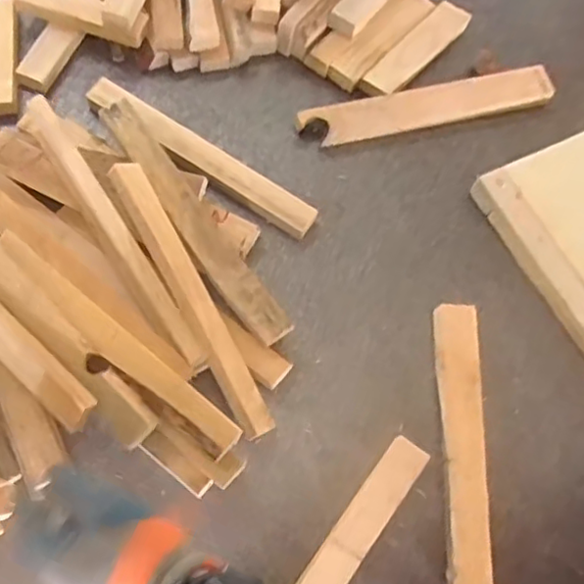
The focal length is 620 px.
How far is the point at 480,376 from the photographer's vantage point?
621 mm

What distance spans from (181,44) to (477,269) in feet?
1.356

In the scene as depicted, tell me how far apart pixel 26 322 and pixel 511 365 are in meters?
0.461

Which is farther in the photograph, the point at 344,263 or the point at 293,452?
the point at 344,263

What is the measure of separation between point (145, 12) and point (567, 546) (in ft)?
2.386

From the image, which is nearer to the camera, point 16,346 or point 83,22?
point 16,346

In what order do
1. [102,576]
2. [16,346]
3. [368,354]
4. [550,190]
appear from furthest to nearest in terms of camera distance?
1. [550,190]
2. [368,354]
3. [16,346]
4. [102,576]

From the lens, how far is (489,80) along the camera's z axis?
2.570 ft

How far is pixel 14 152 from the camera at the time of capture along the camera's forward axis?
0.623 m

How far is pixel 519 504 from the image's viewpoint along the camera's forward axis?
23.76 inches

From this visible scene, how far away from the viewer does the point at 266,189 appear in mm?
685

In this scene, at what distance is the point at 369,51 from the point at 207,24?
189mm

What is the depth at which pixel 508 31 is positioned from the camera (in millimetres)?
857

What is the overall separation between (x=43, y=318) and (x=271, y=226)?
0.267 m

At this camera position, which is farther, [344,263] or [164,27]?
[164,27]

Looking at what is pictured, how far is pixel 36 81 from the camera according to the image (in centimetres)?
71.8

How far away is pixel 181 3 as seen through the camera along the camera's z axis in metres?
0.755

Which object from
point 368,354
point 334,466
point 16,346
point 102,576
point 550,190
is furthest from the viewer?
point 550,190

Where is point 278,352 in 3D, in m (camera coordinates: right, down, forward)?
(-0.014, 0.061, 0.619)

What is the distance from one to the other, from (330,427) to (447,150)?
34.5 cm

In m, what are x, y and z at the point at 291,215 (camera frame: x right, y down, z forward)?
(-0.004, -0.077, 0.675)

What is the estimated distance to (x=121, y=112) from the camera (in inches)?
25.01

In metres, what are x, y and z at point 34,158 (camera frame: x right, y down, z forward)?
(-0.259, -0.133, 0.620)
